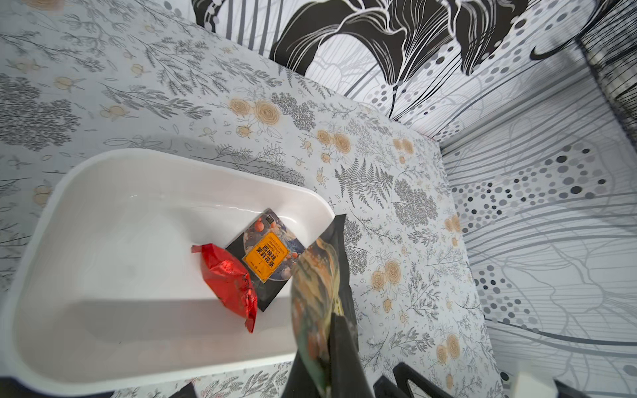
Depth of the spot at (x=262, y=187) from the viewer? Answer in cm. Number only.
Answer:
25.1
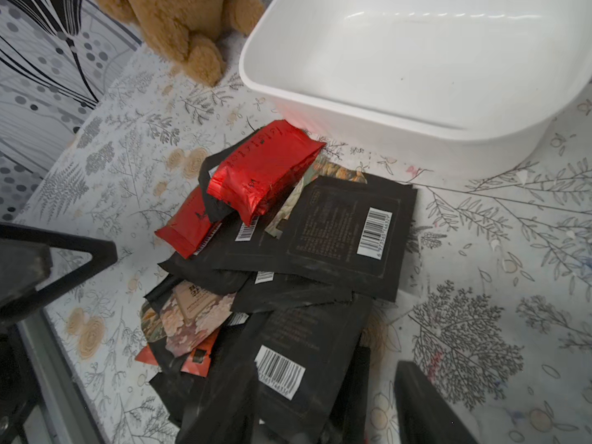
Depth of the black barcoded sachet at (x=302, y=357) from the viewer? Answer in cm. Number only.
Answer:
16.0
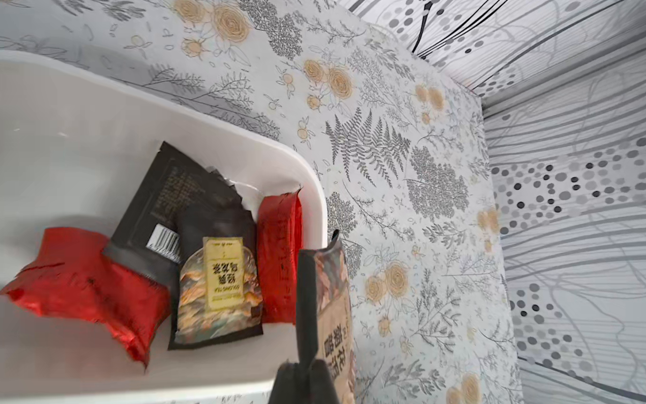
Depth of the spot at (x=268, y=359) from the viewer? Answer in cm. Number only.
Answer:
23.2
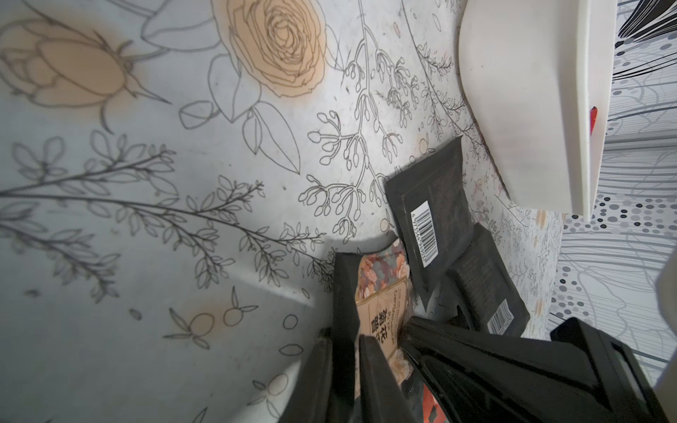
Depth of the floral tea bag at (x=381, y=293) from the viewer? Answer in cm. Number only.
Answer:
11.6
